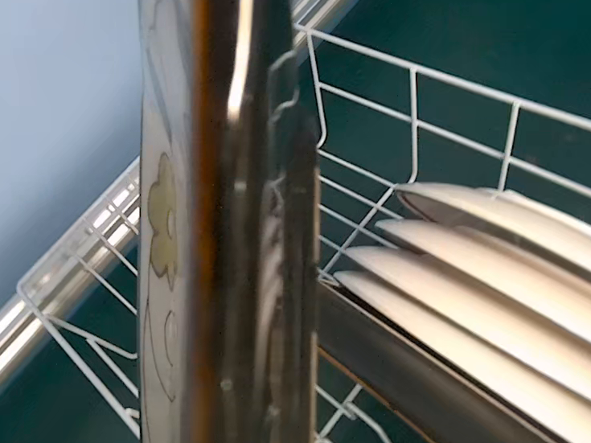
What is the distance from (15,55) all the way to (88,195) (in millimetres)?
140

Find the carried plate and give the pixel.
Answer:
(215, 29)

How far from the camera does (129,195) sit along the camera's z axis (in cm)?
46.3

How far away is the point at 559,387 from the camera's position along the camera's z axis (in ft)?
0.730

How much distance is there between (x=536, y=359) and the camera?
227 millimetres

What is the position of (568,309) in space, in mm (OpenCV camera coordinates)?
(113, 35, 234)

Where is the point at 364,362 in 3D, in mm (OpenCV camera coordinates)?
(27, 54, 220)

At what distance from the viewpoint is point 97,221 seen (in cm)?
44.8

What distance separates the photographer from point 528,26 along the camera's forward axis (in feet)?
1.893

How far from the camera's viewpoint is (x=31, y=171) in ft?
1.475

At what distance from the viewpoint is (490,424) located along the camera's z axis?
0.206 m

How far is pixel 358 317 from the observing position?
241 millimetres
